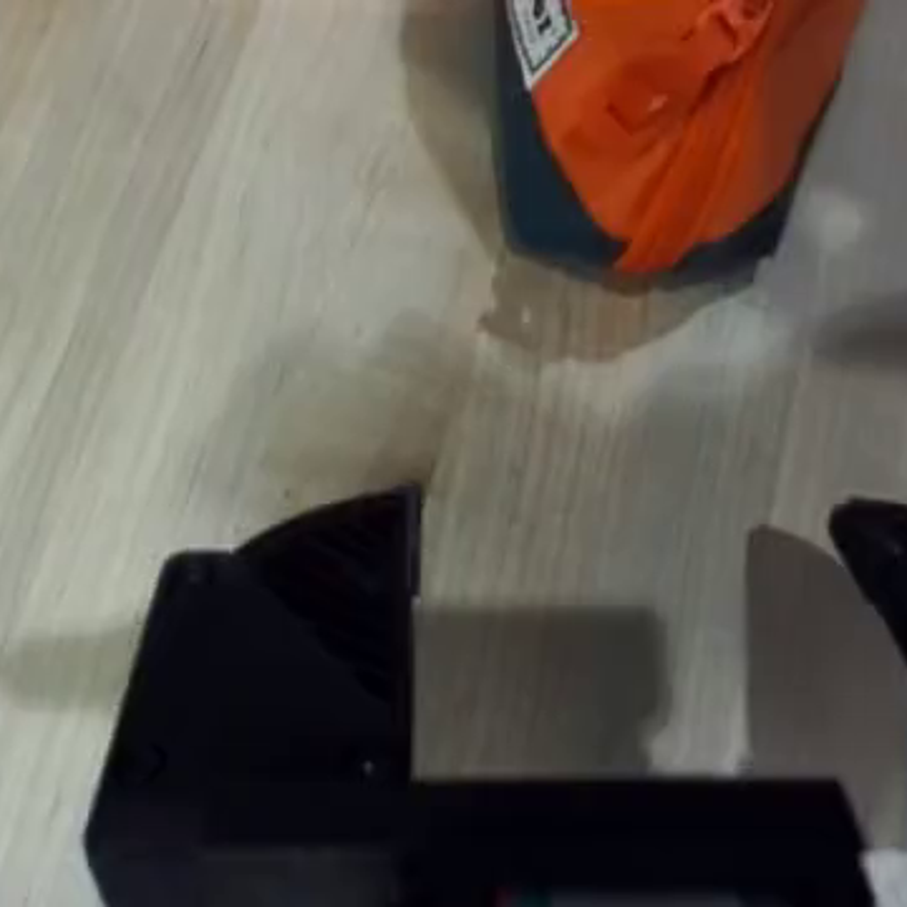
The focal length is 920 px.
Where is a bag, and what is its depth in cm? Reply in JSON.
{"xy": [663, 91], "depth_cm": 20.7}
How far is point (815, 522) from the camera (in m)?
0.25
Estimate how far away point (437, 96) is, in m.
0.28
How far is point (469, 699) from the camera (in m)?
0.23
